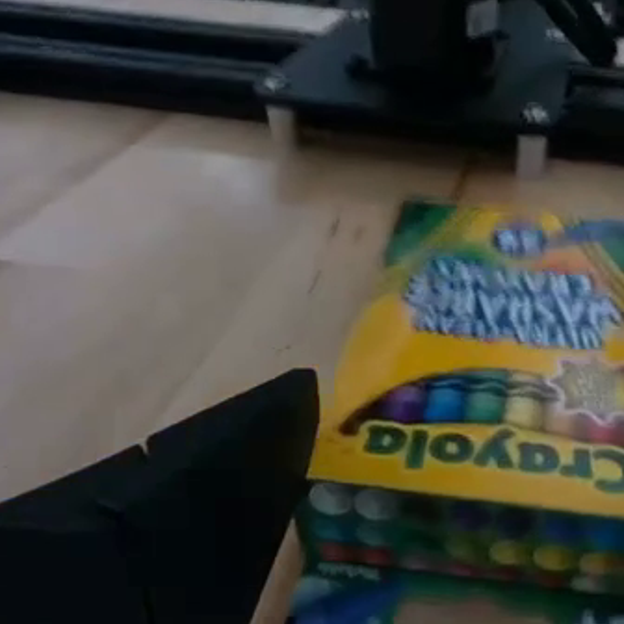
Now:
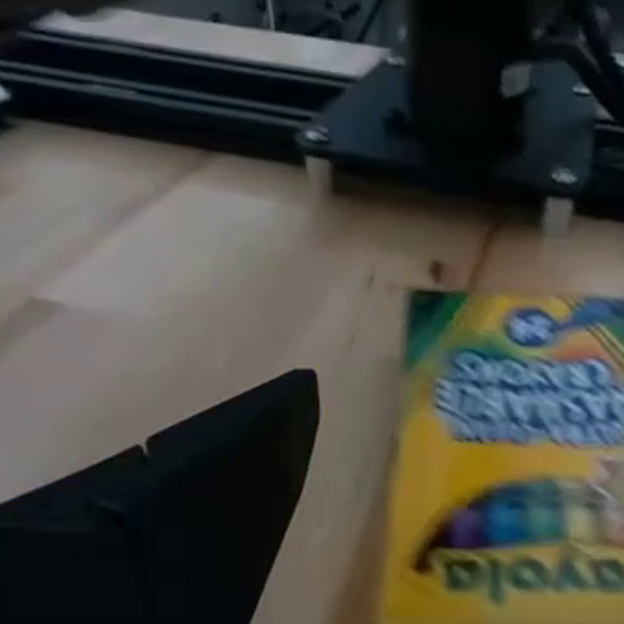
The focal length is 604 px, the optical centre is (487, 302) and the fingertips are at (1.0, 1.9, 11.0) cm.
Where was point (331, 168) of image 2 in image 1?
[293, 117]
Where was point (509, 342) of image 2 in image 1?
[493, 251]
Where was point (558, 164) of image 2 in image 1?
[528, 101]
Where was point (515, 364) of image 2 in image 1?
[495, 270]
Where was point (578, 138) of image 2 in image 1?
[550, 79]
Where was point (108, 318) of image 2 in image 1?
[58, 272]
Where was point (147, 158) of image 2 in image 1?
[103, 121]
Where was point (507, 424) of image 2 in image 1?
[474, 321]
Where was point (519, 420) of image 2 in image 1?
[486, 318]
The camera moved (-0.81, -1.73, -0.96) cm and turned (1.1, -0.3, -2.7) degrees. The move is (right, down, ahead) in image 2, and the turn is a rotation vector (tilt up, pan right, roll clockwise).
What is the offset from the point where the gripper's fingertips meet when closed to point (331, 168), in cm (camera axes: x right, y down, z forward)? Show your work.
Same point in image 1: (293, 117)
Lens distortion: small
Corrected for the turn = (293, 117) rotated by (-1.1, 0.3, 2.7) degrees = (306, 121)
Shift in y = 121 − 168 = -47 px
Pixels from centre = 121 − 302 = -181 px
Depth = (focal length × move down − pixels from centre × move ahead) ÷ shift = (604 × (-1.73) − (-181) × (-0.96)) ÷ (-47) = (-1044.92 − 173.76) ÷ (-47) = -1218.68 ÷ (-47) = 25.9 cm
Right of the camera = (x − centre x) × depth ÷ focal length = (331 − 487) × 25.9 ÷ 604 = -6.7 cm
Down from the camera = (y − centre y) × depth ÷ focal length = (168 − 302) × 25.9 ÷ 604 = -5.7 cm
From the fingertips = (right, down, depth) − fingertips = (-6.7, -5.7, 25.9) − (1.0, 1.9, 11.0) = (-7.7, -7.6, 14.9) cm
If I closed now, would that point be between the fingertips? no
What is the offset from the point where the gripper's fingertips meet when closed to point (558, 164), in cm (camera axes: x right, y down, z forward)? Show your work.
Same point in image 1: (528, 101)
Lens distortion: small
Corrected for the turn = (528, 101) rotated by (-1.1, 0.3, 2.7) degrees = (540, 116)
Shift in y = 116 − 164 = -48 px
Pixels from centre = 116 − 302 = -186 px
Depth = (focal length × move down − pixels from centre × move ahead) ÷ shift = (604 × (-1.73) − (-186) × (-0.96)) ÷ (-48) = (-1044.92 − 178.56) ÷ (-48) = -1223.48 ÷ (-48) = 25.5 cm
Right of the camera = (x − centre x) × depth ÷ focal length = (558 − 487) × 25.5 ÷ 604 = 3.0 cm
Down from the camera = (y − centre y) × depth ÷ focal length = (164 − 302) × 25.5 ÷ 604 = -5.8 cm
From the fingertips = (right, down, depth) − fingertips = (3.0, -5.8, 25.5) − (1.0, 1.9, 11.0) = (2.0, -7.7, 14.5) cm
If I closed now, would that point be between the fingertips? no
